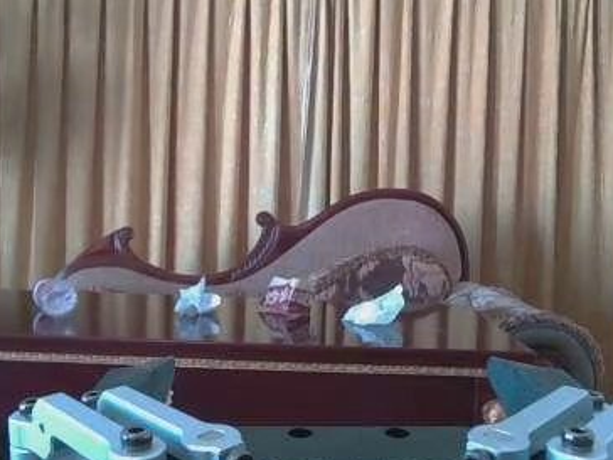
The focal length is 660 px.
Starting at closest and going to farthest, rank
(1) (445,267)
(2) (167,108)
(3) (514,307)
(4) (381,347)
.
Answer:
(4) (381,347)
(3) (514,307)
(1) (445,267)
(2) (167,108)

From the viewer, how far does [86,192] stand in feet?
10.47

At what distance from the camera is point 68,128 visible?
317.0cm

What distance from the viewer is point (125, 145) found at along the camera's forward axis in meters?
3.17

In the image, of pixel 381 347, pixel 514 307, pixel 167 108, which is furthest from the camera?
pixel 167 108

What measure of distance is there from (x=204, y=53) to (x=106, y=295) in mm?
2020

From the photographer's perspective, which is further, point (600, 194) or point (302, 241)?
point (600, 194)

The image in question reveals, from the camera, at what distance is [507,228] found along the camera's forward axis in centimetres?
321.6

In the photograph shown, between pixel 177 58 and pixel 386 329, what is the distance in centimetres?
236.8

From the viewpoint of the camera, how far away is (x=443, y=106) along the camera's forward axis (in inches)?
125.88

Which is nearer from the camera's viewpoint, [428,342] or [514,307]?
[428,342]

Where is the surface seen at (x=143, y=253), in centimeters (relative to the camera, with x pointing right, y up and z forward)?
(-78.5, -11.3, 318.6)

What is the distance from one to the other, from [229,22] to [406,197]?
49.78 inches

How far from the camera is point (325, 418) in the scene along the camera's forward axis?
3.424 ft

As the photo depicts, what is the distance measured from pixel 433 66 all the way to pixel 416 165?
1.604ft

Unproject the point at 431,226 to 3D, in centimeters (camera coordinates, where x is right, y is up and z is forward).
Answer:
(49.3, 1.4, 260.1)

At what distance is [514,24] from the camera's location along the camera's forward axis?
317.4cm

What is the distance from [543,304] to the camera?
10.329ft

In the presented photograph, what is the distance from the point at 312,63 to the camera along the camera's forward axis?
314.6 centimetres

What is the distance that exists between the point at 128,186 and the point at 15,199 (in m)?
0.56

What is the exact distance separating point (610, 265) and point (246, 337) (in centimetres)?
264.7

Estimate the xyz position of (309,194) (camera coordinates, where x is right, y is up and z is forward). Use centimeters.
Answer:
(1.2, 17.1, 317.2)

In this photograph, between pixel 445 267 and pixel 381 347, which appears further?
pixel 445 267
